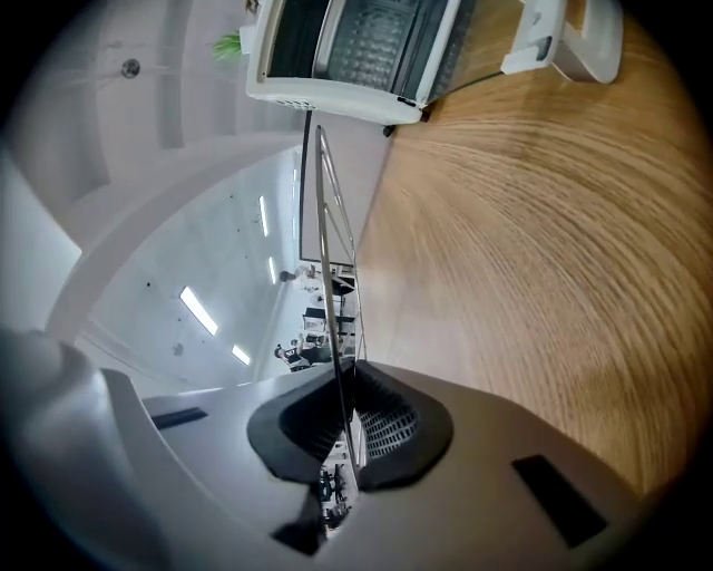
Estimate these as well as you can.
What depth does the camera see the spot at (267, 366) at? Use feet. 15.6 ft
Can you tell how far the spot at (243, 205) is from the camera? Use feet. 12.7 ft
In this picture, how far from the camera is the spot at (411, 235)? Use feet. 0.8 ft
